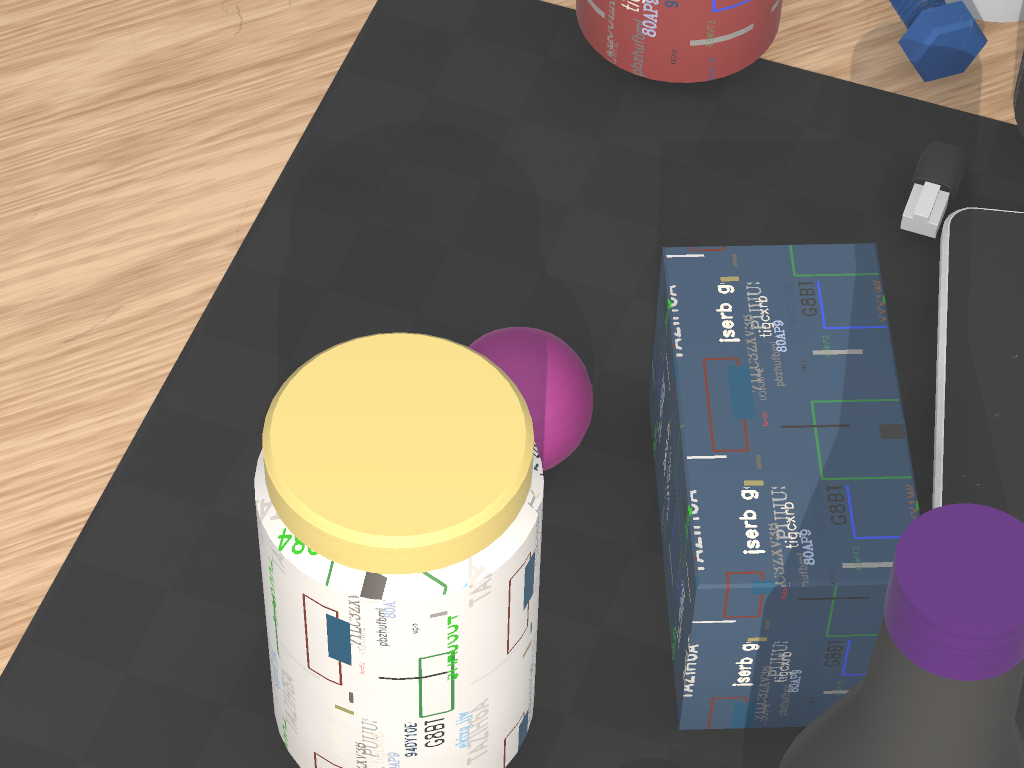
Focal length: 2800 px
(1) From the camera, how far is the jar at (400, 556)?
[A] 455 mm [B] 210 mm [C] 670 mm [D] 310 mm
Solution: C
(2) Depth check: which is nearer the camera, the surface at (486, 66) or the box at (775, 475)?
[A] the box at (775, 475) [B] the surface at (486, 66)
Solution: A
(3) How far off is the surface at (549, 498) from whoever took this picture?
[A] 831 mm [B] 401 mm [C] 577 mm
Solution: A
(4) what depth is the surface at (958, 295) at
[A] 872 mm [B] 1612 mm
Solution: A
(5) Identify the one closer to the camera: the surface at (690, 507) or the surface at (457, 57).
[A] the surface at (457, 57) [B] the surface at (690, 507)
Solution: B
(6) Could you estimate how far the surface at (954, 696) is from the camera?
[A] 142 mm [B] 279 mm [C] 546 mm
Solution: C
